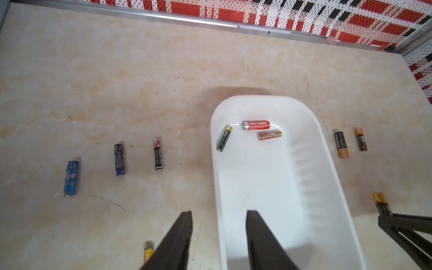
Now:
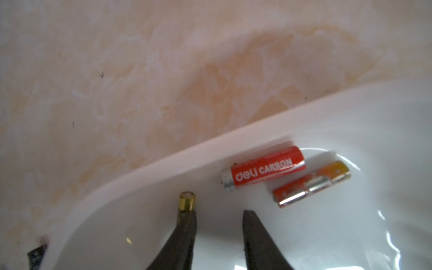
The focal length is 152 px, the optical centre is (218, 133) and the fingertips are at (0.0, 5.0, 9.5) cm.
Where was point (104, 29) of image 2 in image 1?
[182, 61]
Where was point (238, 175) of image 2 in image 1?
[249, 124]
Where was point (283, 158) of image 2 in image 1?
[263, 122]
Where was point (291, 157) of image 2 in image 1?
[266, 122]
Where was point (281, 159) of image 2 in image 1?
[262, 122]
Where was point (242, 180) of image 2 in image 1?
[250, 127]
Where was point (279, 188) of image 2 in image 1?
[260, 134]
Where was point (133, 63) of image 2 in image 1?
[194, 78]
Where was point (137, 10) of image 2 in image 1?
[199, 61]
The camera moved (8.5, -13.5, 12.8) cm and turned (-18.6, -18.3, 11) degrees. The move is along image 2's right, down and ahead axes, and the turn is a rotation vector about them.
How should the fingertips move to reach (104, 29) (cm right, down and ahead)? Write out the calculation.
In image 1: (182, 61)
Lens distortion: small
Without the rotation = (182, 61) rotated by (18.6, 18.3, -11) degrees = (208, -2)
Disparity in x = 208 - 104 = 104 px
Pixels from centre = 208 - 218 = -10 px
Depth = (focal length × move right - pixels from centre × move ahead) / disparity = (152 × 8.5 - (-10) × 12.8) / 104 = (1292 - (-128)) / 104 = 1420 / 104 = 13.7 cm
Right of the camera ≈ -10.3 cm
Down from the camera ≈ -8.8 cm
Offset = (right, down, depth) - fingertips = (-10.3, -8.8, 13.7) - (0.0, 5.0, 9.5) = (-10.3, -13.8, 4.2) cm
If I closed now, would that point be between the fingertips? no
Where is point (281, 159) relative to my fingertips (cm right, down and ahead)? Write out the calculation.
In image 1: (262, 122)
Lens distortion: small
Without the rotation = (262, 122) rotated by (18.6, 18.3, -11) degrees = (321, 46)
Disparity in y = 46 - 159 = -113 px
Pixels from centre = 46 - 133 = -87 px
Depth = (focal length × move down - pixels from centre × move ahead) / disparity = (152 × (-13.5) - (-87) × 12.8) / (-113) = (-2052 - (-1113.6)) / (-113) = -938.4 / (-113) = 8.3 cm
Right of the camera = (x - centre x) × depth / focal length = (281 - 218) × 8.3 / 152 = 3.4 cm
Down from the camera = (y - centre y) × depth / focal length = (159 - 133) × 8.3 / 152 = 1.4 cm
Offset = (right, down, depth) - fingertips = (3.4, 1.4, 8.3) - (0.0, 5.0, 9.5) = (3.4, -3.6, -1.2) cm
If I closed now, would that point be between the fingertips? no
